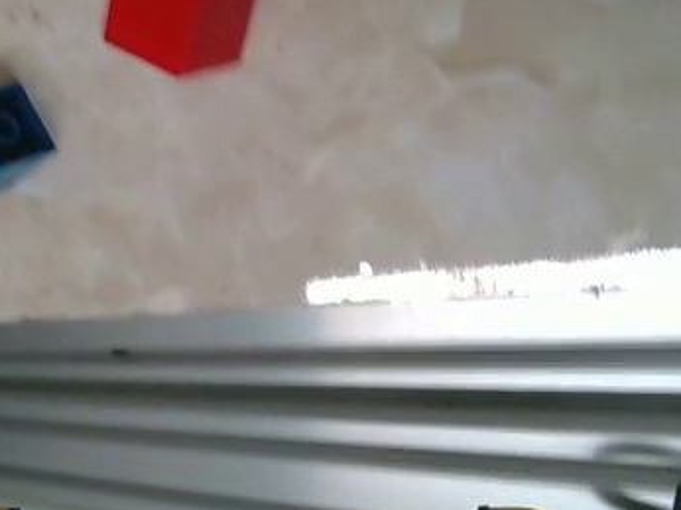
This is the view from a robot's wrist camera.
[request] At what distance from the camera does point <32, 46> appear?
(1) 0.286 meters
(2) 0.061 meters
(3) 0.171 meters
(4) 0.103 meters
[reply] 1
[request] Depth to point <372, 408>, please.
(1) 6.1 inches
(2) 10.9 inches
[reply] 2
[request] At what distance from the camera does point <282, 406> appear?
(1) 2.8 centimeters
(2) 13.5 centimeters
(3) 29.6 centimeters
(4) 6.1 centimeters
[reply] 3
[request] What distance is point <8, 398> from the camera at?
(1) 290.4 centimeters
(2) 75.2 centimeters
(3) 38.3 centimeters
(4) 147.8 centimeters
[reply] 3
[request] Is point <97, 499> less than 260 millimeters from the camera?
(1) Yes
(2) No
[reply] 2
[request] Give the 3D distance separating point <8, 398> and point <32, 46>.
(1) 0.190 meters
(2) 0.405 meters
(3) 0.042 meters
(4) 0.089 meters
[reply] 1
